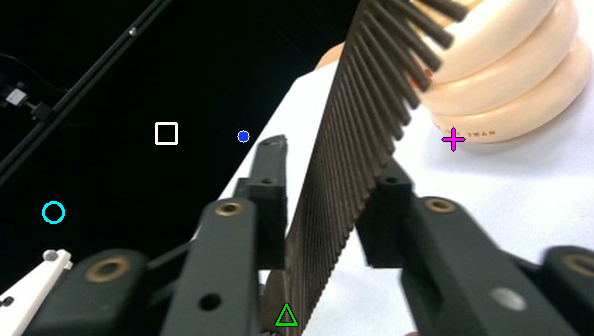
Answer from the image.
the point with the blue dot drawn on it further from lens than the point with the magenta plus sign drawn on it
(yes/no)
yes
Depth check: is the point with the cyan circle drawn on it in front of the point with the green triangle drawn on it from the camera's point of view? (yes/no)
no
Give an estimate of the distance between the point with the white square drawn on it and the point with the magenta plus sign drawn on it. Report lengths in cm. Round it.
107
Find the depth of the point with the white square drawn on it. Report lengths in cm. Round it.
112
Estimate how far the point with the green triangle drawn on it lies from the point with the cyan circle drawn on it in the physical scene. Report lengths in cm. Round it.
113
